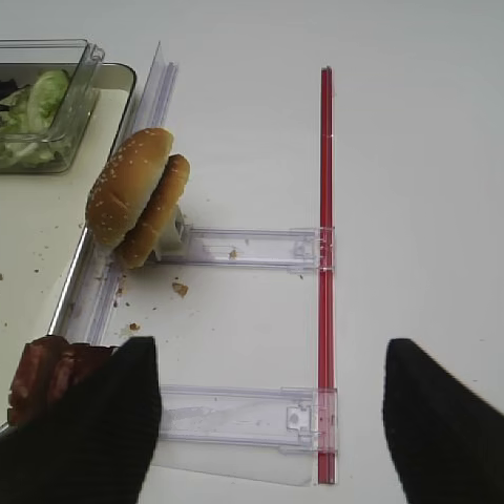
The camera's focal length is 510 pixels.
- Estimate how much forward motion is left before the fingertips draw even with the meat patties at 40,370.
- 0.149 metres
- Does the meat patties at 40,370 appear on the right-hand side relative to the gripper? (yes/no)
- no
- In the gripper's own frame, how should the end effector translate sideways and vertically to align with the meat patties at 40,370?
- left: 0.132 metres; down: 0.106 metres
